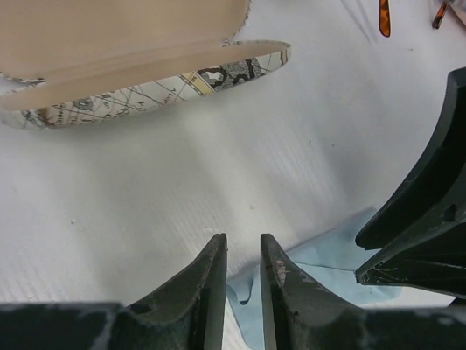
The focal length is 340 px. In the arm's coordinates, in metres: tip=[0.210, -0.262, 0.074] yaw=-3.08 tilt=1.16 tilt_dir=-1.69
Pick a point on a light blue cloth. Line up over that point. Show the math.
Light blue cloth: at (330, 258)
Spot straight below the gripper: (203, 252)
Error right in the image ≈ 0.092 m
Error up in the image ≈ -0.002 m
Image right, in the arm's axes = (cos(yaw), sin(yaw)) = (cos(-3.08), sin(-3.08)) = (-0.998, -0.062)
Image up, in the arm's axes = (-sin(yaw), cos(yaw)) = (0.062, -0.998)
Move = error right × image right + error up × image up = 0.092 × (-0.998, -0.062) + (-0.002) × (0.062, -0.998) = (-0.092, -0.004) m
New position = tip + move = (0.210, -0.262) + (-0.092, -0.004) = (0.118, -0.266) m
Length of the move = √((-0.092)² + (-0.004)²) = 0.092 m
Lined up before the move (within 0.02 m)? 0.092 ≥ 0.02, so no
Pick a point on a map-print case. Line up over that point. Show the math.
Map-print case: at (99, 53)
Spot straight below the gripper: (203, 252)
Error right in the image ≈ -0.068 m
Error up in the image ≈ 0.110 m
Image right, in the arm's axes = (cos(yaw), sin(yaw)) = (cos(-3.08), sin(-3.08)) = (-0.998, -0.062)
Image up, in the arm's axes = (-sin(yaw), cos(yaw)) = (0.062, -0.998)
Move = error right × image right + error up × image up = -0.068 × (-0.998, -0.062) + 0.110 × (0.062, -0.998) = (0.075, -0.106) m
New position = tip + move = (0.210, -0.262) + (0.075, -0.106) = (0.285, -0.368) m
Length of the move = √(0.075² + (-0.106)²) = 0.130 m
Lined up before the move (within 0.02 m)? 0.130 ≥ 0.02, so no
